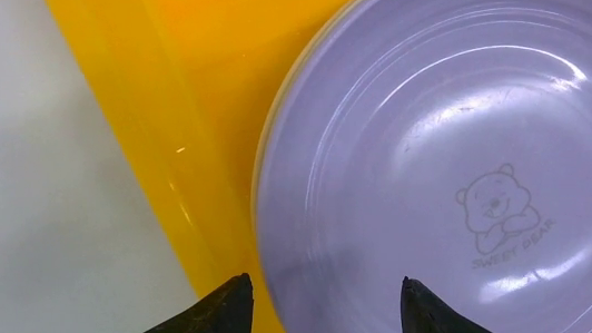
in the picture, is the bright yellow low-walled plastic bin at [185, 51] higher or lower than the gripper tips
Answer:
Higher
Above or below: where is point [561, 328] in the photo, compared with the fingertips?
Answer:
Below
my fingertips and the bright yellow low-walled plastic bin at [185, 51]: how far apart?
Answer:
0.123 metres
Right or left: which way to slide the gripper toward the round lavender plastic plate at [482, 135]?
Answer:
Right
